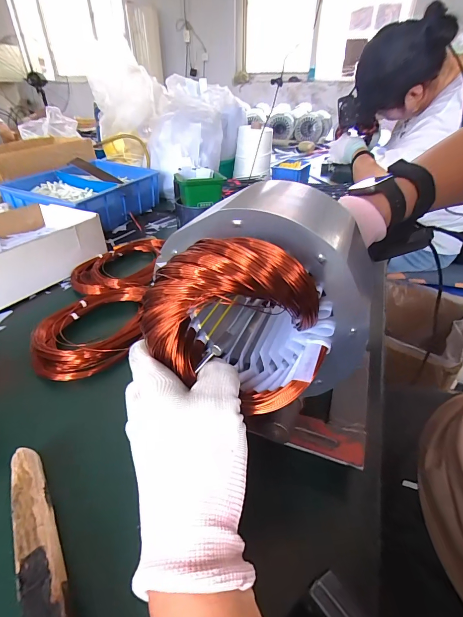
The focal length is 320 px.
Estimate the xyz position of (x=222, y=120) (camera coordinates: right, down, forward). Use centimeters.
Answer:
(-2.5, -51.5, 88.0)

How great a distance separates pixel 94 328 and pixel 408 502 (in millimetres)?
441

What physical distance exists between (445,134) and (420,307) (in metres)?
0.52

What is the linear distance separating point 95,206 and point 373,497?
643mm

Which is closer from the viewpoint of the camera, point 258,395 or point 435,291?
point 258,395

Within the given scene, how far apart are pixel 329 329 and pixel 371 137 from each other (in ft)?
3.87

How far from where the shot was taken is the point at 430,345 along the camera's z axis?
1.03m

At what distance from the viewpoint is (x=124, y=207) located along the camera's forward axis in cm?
71.4

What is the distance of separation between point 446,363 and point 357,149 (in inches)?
27.73

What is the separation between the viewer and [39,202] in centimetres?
60.1

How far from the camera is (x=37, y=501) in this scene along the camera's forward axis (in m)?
0.22

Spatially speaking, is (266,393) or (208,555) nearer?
(208,555)

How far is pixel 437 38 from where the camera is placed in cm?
80.6

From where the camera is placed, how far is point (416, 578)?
31.5 centimetres

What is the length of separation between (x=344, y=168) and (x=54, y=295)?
110.8cm

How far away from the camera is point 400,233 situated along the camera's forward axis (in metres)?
0.38

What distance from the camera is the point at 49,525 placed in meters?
0.21

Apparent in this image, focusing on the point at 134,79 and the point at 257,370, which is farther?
the point at 134,79

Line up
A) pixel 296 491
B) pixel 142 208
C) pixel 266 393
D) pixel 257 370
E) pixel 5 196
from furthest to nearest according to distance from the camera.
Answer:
pixel 142 208
pixel 5 196
pixel 296 491
pixel 257 370
pixel 266 393

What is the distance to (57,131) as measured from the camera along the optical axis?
138.2cm

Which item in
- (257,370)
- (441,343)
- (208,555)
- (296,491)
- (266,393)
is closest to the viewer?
(208,555)

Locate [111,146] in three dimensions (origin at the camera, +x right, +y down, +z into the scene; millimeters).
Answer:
(-345, -465, 922)

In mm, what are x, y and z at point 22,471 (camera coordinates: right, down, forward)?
(-152, 118, 232)
